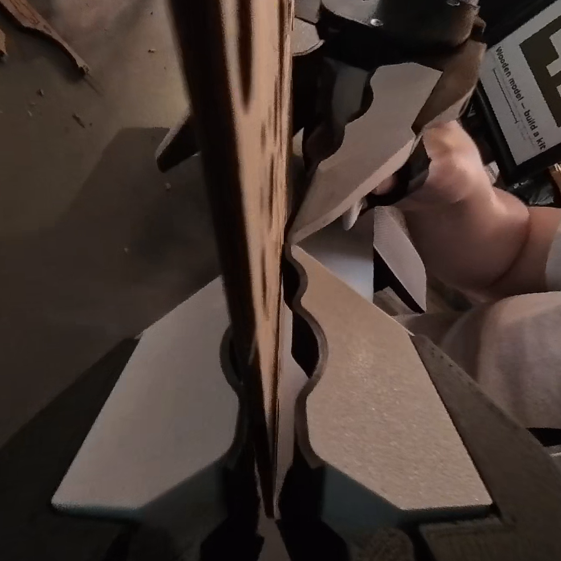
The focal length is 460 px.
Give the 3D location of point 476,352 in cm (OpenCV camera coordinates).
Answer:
(15.8, 5.8, 36.8)

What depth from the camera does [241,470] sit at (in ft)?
0.246

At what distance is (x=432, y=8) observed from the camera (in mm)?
217

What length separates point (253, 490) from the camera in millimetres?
158

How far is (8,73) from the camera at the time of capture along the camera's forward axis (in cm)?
15.4

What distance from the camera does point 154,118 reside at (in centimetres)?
19.9

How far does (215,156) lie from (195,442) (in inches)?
1.92

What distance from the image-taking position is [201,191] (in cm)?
20.6

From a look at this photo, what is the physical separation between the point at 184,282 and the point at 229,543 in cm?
9.4

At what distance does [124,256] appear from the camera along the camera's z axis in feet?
0.534

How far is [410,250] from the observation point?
0.621m

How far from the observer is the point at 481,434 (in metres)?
0.074

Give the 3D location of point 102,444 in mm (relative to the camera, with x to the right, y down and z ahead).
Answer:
(-29, 26, 73)

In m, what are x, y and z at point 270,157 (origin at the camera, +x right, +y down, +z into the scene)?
(-0.002, -0.019, 0.071)
